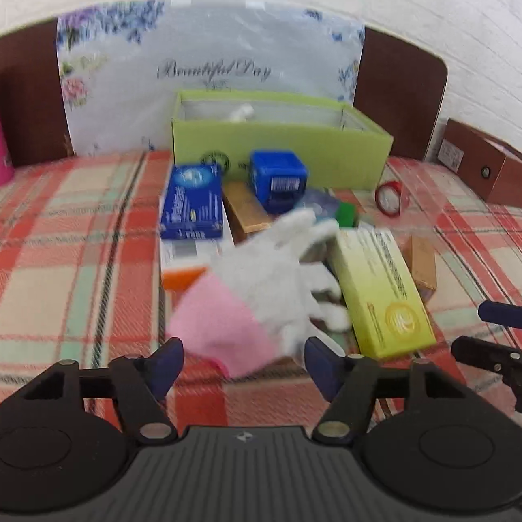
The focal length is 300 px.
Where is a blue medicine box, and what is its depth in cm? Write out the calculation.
Location: (192, 208)
Endpoints: (164, 202), (222, 201)
Apparent span = sqrt((222 - 164)^2 + (202 - 201)^2) = 58 px
Actual span ≈ 5.5 cm
Depth = focal length * actual span / apparent span = 300 * 5.5 / 58 = 28.4 cm
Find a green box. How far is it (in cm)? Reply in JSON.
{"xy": [343, 149], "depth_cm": 34.3}
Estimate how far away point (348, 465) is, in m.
0.048
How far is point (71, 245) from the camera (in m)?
0.278
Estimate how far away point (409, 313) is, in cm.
21.9
